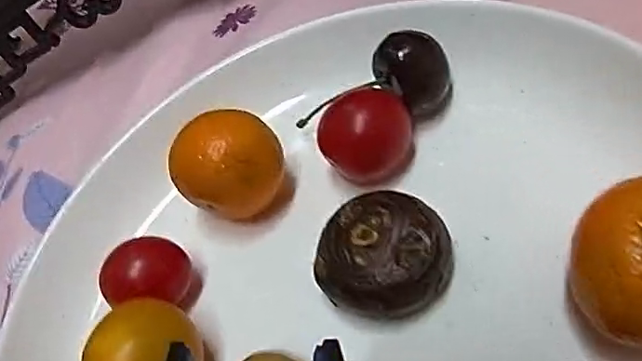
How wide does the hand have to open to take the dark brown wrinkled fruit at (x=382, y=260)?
0.040 meters.
